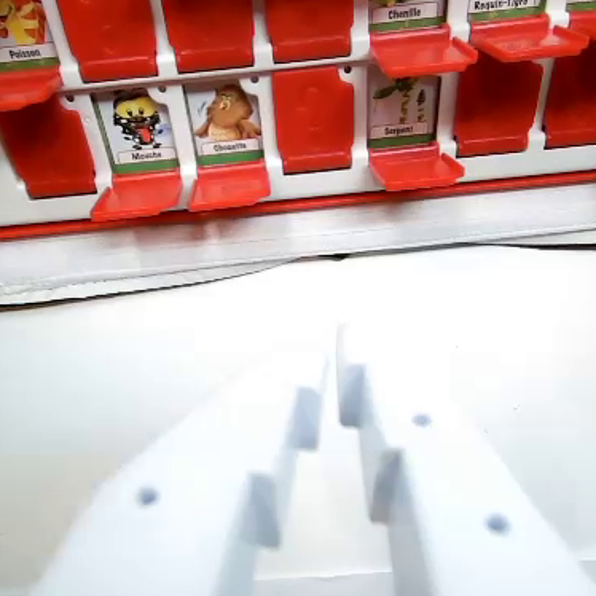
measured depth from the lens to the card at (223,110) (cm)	19.7
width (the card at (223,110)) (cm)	2.4
